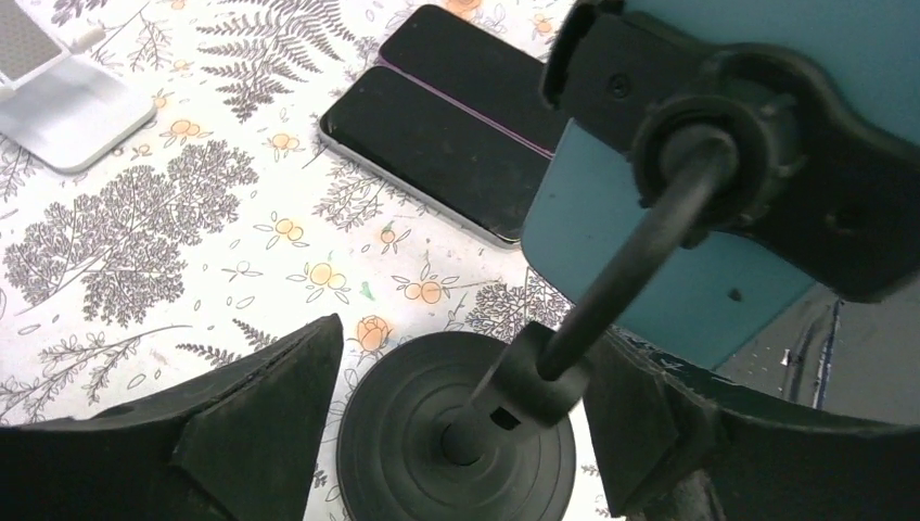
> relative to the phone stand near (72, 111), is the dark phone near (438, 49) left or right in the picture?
right
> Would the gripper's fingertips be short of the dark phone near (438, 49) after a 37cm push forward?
no
